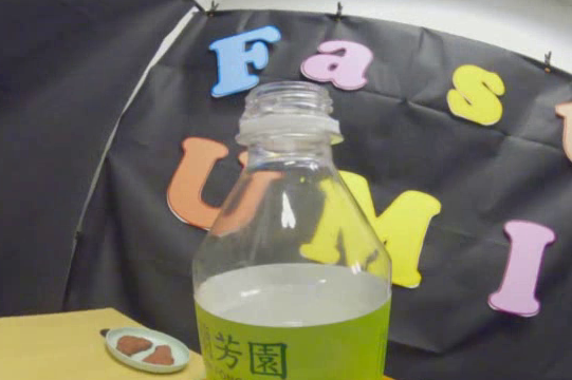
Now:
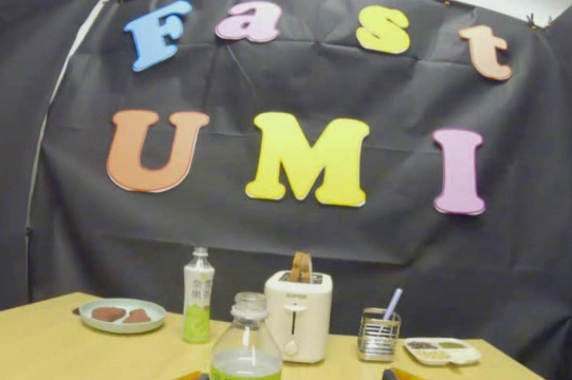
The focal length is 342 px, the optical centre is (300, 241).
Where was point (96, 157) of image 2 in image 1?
[159, 180]
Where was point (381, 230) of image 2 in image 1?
[427, 316]
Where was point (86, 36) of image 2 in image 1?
[170, 47]
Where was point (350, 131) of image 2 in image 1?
[420, 206]
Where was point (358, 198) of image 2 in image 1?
[413, 280]
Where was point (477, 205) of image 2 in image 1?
[531, 307]
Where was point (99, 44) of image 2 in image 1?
[183, 59]
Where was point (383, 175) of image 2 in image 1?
[444, 260]
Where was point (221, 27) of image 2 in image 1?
[307, 65]
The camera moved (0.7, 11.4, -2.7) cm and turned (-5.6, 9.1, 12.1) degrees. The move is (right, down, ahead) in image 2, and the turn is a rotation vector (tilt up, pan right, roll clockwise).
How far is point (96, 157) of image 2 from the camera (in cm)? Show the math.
Same point in image 1: (159, 180)
Lens distortion: too large to triangulate
Depth by eye: about 93.4 cm
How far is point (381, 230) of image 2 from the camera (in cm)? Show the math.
Same point in image 1: (427, 316)
Lens distortion: too large to triangulate
Depth by eye: about 91.2 cm
